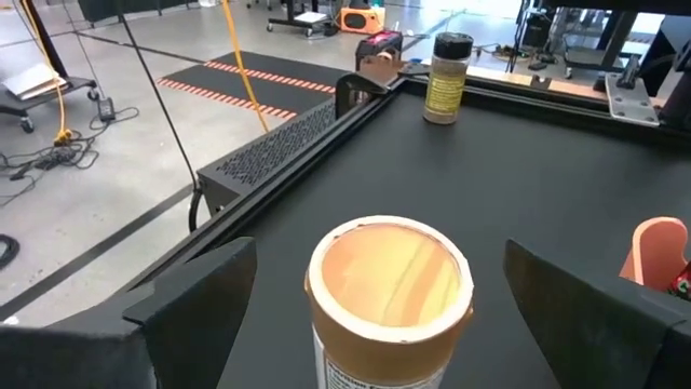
Weighing the spice jar at 451,42 against the tan-lidded jar at 390,280, the one closer to the hand is the tan-lidded jar.
